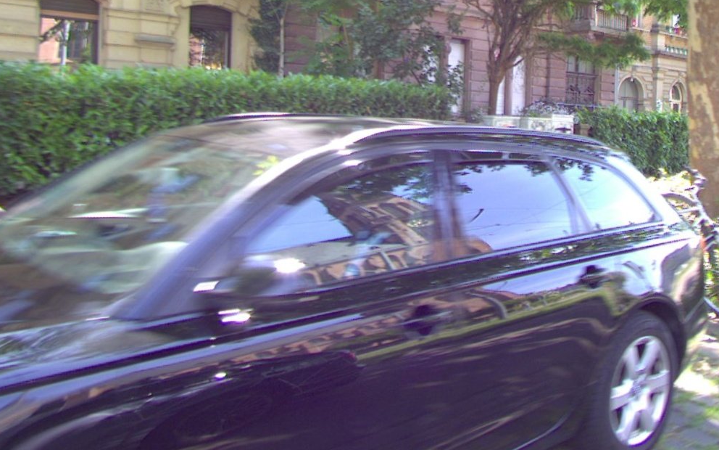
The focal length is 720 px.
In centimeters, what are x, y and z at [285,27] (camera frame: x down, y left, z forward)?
(-457, 177, 1703)

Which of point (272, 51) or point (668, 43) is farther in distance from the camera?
point (668, 43)

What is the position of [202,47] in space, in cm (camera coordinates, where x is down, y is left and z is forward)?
(-427, 391, 1780)

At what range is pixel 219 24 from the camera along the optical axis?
1652cm

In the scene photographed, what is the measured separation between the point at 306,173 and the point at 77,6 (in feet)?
46.1

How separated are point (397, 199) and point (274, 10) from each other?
13.5m

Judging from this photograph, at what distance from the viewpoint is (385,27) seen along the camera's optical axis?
40.8ft

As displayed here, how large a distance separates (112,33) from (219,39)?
14.2 feet

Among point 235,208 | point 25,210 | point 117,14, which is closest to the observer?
point 25,210

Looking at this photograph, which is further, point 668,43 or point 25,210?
point 668,43

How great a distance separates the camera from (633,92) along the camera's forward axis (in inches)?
1131

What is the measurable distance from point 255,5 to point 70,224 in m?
14.3

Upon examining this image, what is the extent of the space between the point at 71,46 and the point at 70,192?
17181 mm

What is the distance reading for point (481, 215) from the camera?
4.66 m

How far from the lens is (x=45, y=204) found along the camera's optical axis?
8.83 feet

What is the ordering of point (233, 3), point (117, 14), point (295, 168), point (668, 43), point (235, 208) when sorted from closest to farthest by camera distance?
point (295, 168), point (235, 208), point (117, 14), point (233, 3), point (668, 43)

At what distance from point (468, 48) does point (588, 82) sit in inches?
259

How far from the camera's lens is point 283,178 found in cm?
228

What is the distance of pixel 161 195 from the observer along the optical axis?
266 centimetres

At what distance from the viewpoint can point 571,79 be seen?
81.9 ft

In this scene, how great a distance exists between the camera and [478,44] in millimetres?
21553

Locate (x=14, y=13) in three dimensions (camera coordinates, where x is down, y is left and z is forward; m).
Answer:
(-3.86, 6.51, 13.55)

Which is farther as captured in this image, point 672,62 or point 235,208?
point 672,62
